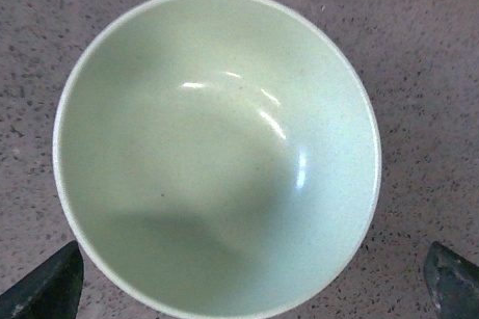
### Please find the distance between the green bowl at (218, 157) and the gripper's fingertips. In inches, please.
Estimated at 4.2 inches.

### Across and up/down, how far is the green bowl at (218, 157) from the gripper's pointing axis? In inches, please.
You'd move 0.2 inches left and 1.1 inches down.

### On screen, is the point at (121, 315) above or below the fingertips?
The point at (121, 315) appears below the fingertips in the photo.

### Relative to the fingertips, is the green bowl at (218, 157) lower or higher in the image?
The green bowl at (218, 157) is higher in the image.

